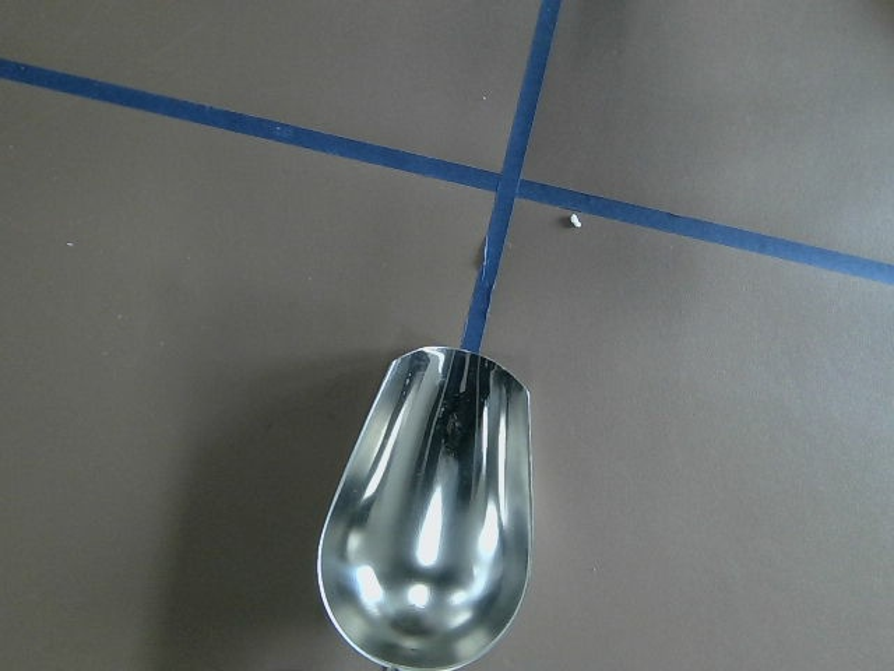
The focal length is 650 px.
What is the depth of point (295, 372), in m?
0.337
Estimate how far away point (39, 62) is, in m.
0.337
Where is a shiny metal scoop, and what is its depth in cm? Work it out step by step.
Location: (423, 562)
Opposite edges: (342, 480), (529, 543)
Size in the image = √((529 − 342)² + (543 − 480)²) = 197 px
Real size ≈ 9.6 cm
Distance from the camera = focal length × real size / size in the image = 650 × 9.6 / 197 = 31.7 cm
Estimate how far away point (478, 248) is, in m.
0.340
